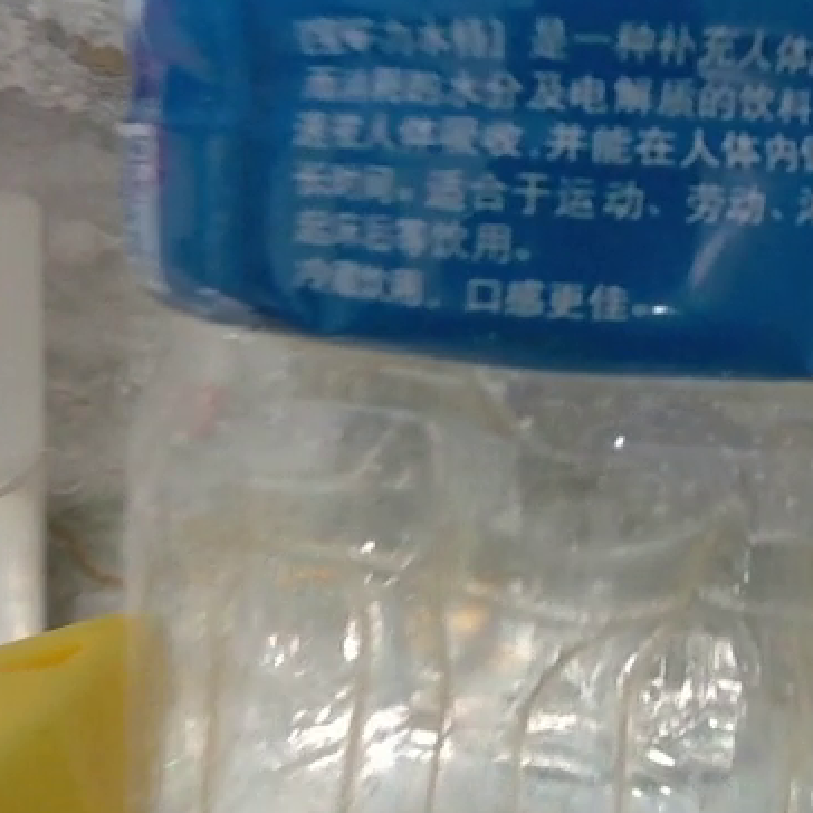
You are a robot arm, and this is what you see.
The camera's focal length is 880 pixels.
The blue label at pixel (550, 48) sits 0.063 m from the gripper's fingertips.
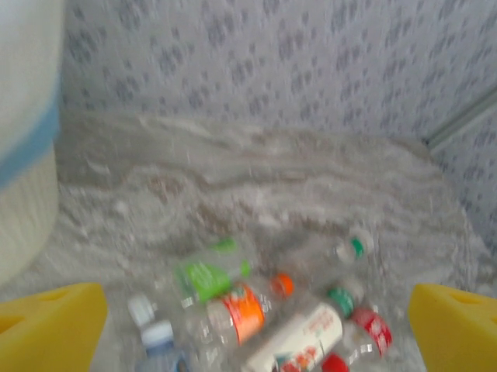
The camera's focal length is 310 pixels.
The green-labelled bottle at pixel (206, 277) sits 0.268 m from the gripper's fingertips.
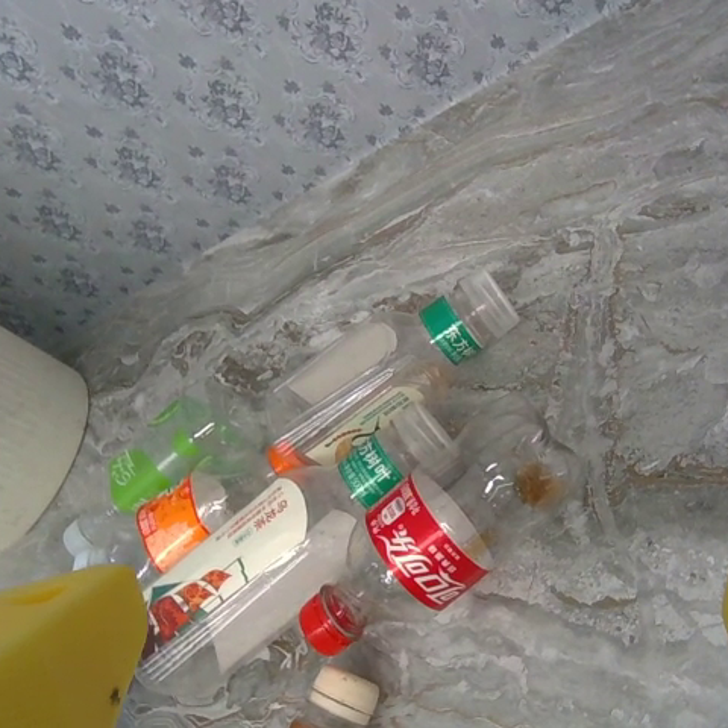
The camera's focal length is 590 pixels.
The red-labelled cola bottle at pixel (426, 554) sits 0.180 m from the gripper's fingertips.
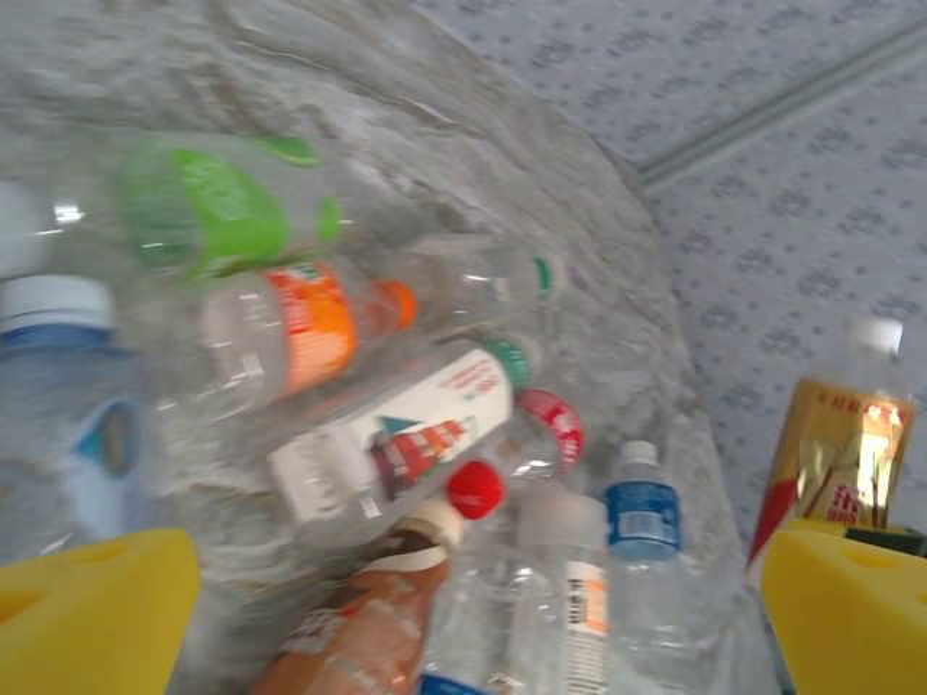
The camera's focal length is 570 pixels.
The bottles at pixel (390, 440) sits 0.151 m from the gripper's fingertips.
